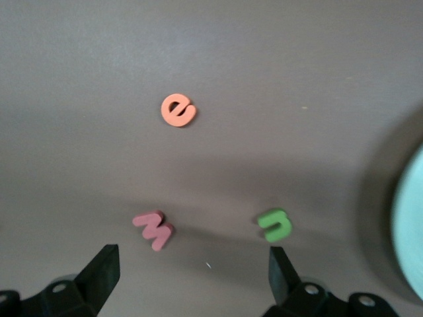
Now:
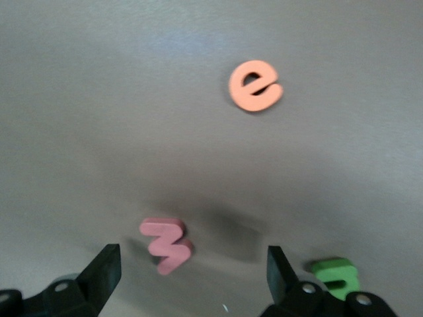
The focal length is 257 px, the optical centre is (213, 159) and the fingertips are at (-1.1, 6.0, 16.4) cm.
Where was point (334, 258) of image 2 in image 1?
[269, 209]
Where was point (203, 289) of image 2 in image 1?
[189, 254]
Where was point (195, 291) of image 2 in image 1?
[183, 257]
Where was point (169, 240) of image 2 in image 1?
[154, 225]
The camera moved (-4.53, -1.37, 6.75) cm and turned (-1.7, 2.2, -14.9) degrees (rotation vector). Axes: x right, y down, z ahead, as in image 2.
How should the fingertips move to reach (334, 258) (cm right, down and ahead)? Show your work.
Match in image 1: (269, 209)
Lens distortion: small
Without the rotation = (269, 209) rotated by (1.7, -2.2, 14.9) degrees = (245, 212)
Parallax in x = 245 - 334 = -89 px
Pixels from centre = 245 - 213 = 32 px
Depth = (focal length * move right - pixels from centre * move ahead) / parallax = (257 * (-4.53) - 32 * 6.75) / (-89) = (-1164.21 - 216) / (-89) = -1380.21 / (-89) = 15.5 cm
Right of the camera: about 7.4 cm
Down from the camera: about 6.1 cm
Offset = (right, down, depth) - fingertips = (7.4, 6.1, 15.5) - (-1.1, 6.0, 16.4) = (8.5, 0.1, -0.9) cm
Is that point where the fingertips would close? no
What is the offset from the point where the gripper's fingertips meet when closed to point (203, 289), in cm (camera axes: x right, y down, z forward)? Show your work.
Match in image 1: (189, 254)
Lens distortion: small
Without the rotation = (189, 254) rotated by (1.7, -2.2, 14.9) degrees = (157, 235)
Parallax in y = 235 - 289 = -54 px
Pixels from centre = 235 - 159 = 76 px
Depth = (focal length * move down - pixels from centre * move ahead) / parallax = (257 * (-1.37) - 76 * 6.75) / (-54) = (-352.09 - 513) / (-54) = -865.09 / (-54) = 16.0 cm
Right of the camera = (x - centre x) * depth / focal length = (203 - 213) * 16.0 / 257 = -0.6 cm
Down from the camera = (y - centre y) * depth / focal length = (289 - 159) * 16.0 / 257 = 8.1 cm
Offset = (right, down, depth) - fingertips = (-0.6, 8.1, 16.0) - (-1.1, 6.0, 16.4) = (0.5, 2.1, -0.4) cm
Is that point where the fingertips would close? no
